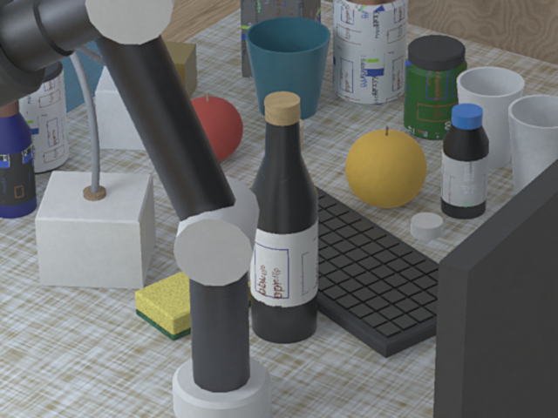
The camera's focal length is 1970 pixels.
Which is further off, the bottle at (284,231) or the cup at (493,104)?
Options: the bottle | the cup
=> the cup
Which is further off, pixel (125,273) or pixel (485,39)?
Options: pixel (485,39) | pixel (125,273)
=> pixel (485,39)
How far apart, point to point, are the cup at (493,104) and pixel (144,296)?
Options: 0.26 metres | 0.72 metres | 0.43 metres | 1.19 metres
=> 0.43 metres
